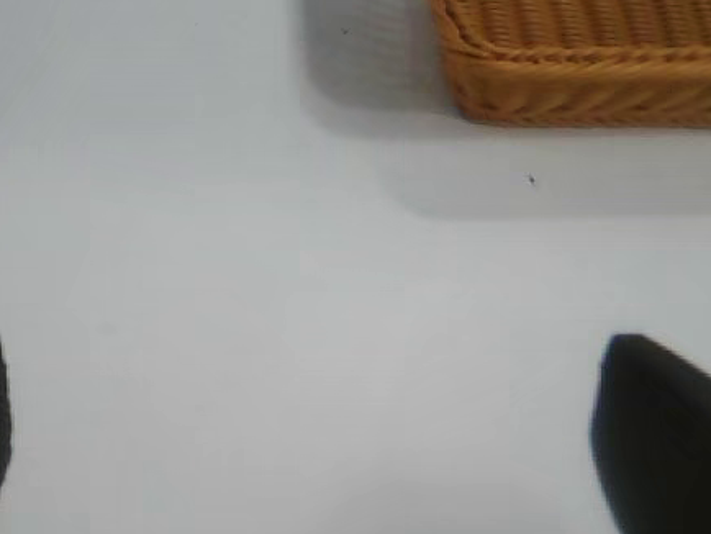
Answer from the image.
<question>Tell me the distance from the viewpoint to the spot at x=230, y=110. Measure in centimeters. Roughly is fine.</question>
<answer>43 cm</answer>
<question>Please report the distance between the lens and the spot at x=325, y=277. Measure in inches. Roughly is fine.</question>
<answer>15 in</answer>
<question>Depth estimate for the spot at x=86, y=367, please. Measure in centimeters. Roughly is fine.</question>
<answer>35 cm</answer>
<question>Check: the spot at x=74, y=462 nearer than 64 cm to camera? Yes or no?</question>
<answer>Yes</answer>
